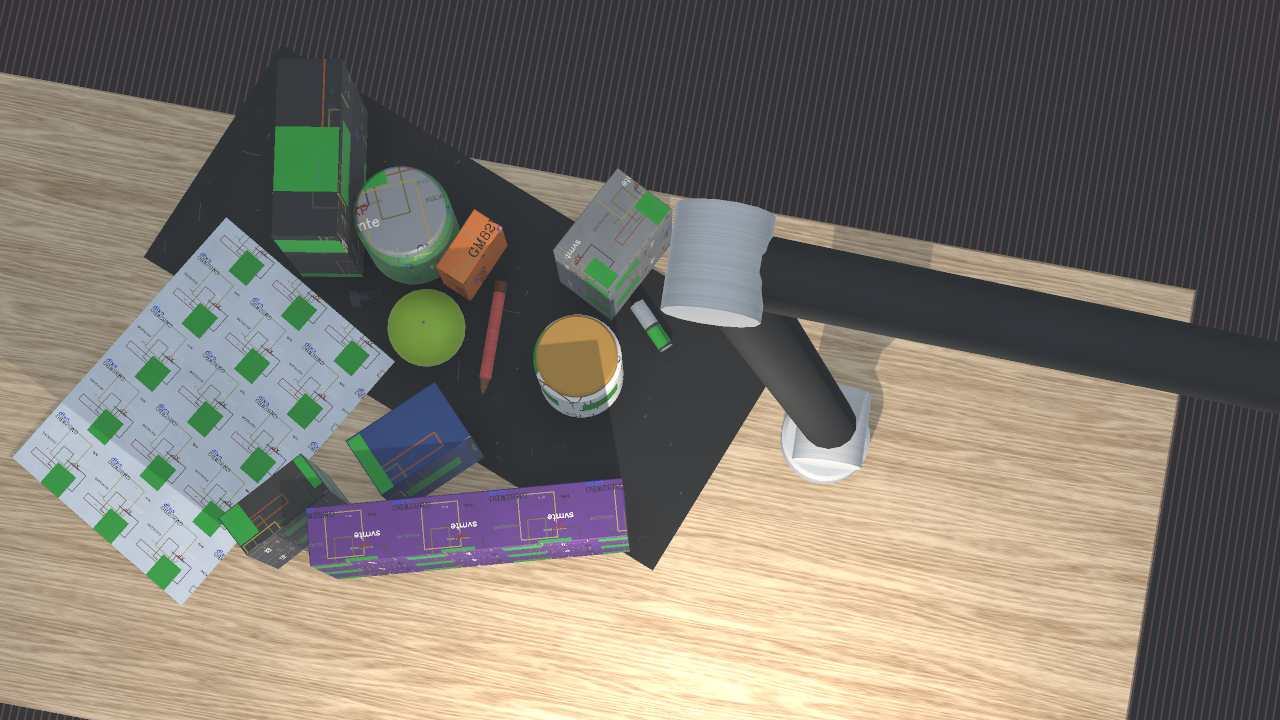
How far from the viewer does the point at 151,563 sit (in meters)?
2.396

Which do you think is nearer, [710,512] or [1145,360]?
[1145,360]

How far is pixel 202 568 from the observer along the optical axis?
239.5cm

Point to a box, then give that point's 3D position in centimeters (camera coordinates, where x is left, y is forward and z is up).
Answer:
(415, 446), at (19.2, 223.4, -7.4)

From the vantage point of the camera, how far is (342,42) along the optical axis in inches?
129.19

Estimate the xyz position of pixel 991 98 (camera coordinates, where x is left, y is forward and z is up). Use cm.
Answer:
(-44.0, 326.5, 32.7)

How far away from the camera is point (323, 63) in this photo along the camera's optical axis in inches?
88.79

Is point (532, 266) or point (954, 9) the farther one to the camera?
point (954, 9)

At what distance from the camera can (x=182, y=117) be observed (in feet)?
8.063

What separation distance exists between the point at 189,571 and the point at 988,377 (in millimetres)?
758

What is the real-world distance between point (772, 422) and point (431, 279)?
0.343 metres

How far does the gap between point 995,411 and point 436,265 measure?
1.749ft

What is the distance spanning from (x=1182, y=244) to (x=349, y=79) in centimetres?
131.9

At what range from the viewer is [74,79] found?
10.752ft

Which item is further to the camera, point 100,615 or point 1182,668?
point 1182,668

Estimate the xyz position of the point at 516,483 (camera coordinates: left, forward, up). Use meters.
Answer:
(0.114, 2.404, -0.114)

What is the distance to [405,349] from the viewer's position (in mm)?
2369

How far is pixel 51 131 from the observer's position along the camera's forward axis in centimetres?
245.7
